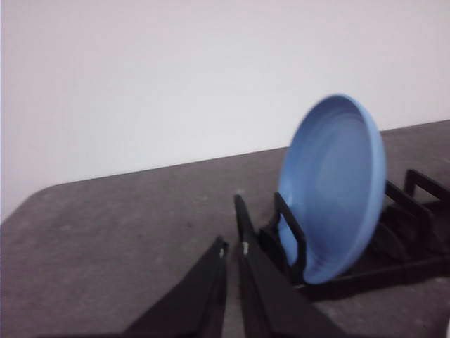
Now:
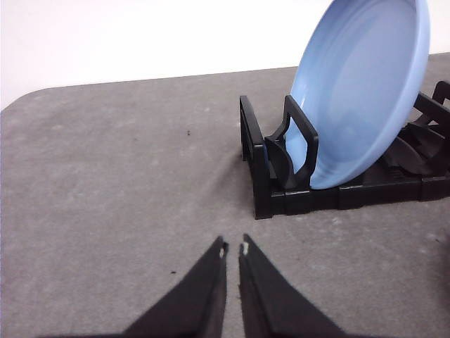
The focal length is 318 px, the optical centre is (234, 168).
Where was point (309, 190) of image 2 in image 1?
[304, 284]
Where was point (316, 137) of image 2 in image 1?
[303, 237]
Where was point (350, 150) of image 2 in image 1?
[335, 243]
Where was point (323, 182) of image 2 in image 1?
[316, 275]
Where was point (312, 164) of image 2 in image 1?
[303, 261]
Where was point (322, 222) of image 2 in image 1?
hidden
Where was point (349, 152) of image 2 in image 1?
[334, 245]
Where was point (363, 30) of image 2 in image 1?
[333, 138]
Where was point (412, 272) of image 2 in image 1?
out of view
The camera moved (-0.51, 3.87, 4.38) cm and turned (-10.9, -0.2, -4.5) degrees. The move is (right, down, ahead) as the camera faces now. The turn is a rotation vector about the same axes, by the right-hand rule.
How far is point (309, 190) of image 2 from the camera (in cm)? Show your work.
In image 1: (304, 284)
Lens distortion: small
With the camera's turn undone = (304, 284) rotated by (10.9, 0.2, 4.5) degrees = (295, 224)
Parallax in y = 224 − 190 = 34 px
Pixels from centre = 224 − 168 = 56 px
Depth = (focal length × move down − pixels from centre × move ahead) ÷ parallax = (318 × 3.87 − 56 × 4.38) ÷ 34 = (1230.66 − 245.28) ÷ 34 = 985.38 ÷ 34 = 29.0 cm
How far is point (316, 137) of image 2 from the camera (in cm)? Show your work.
In image 1: (303, 237)
Lens distortion: small
With the camera's turn undone = (303, 237) rotated by (10.9, 0.2, 4.5) degrees = (299, 181)
Parallax in y = 181 − 137 = 44 px
Pixels from centre = 181 − 168 = 13 px
Depth = (focal length × move down − pixels from centre × move ahead) ÷ parallax = (318 × 3.87 − 13 × 4.38) ÷ 44 = (1230.66 − 56.94) ÷ 44 = 1173.72 ÷ 44 = 26.7 cm
